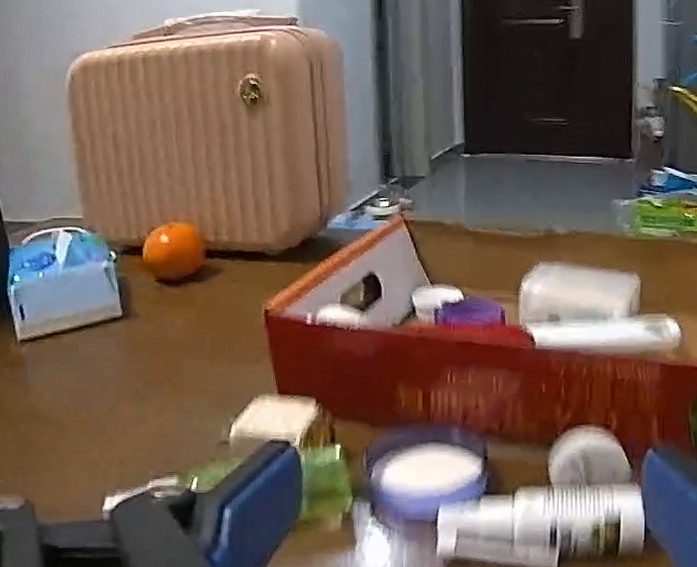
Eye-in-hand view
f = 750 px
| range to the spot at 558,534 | 32 cm |
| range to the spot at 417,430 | 42 cm |
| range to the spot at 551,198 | 387 cm |
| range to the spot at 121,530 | 9 cm |
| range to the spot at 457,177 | 440 cm |
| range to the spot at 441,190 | 413 cm |
